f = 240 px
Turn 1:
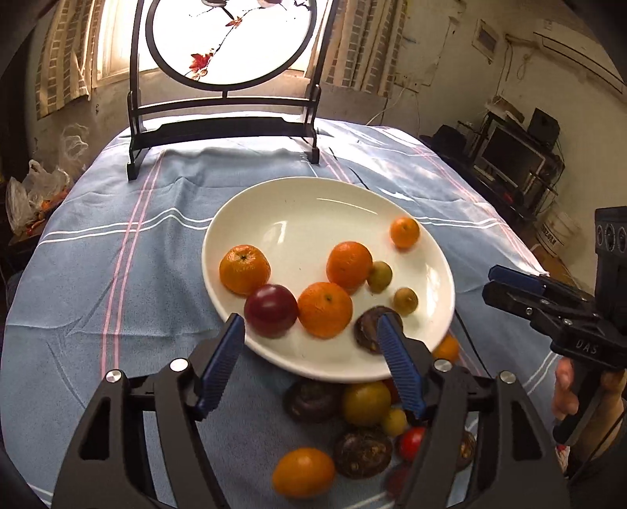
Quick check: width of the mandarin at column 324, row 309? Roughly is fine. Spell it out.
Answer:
Forty-five millimetres
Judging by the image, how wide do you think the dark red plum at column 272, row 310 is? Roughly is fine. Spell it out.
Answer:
Forty millimetres
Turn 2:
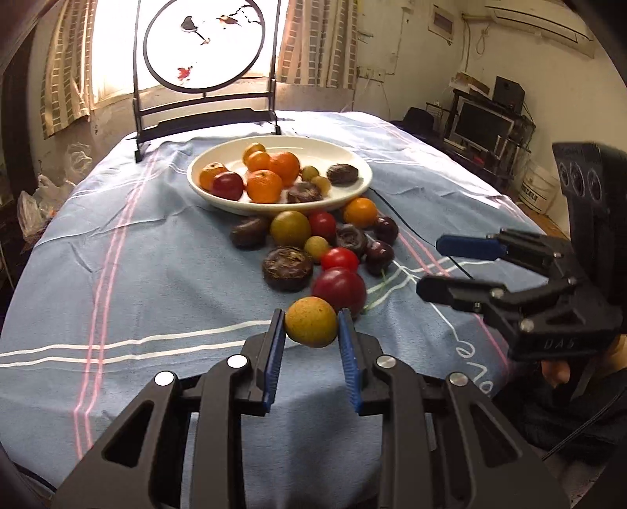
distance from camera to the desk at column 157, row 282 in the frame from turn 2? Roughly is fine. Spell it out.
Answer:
One hundred eighty-five millimetres
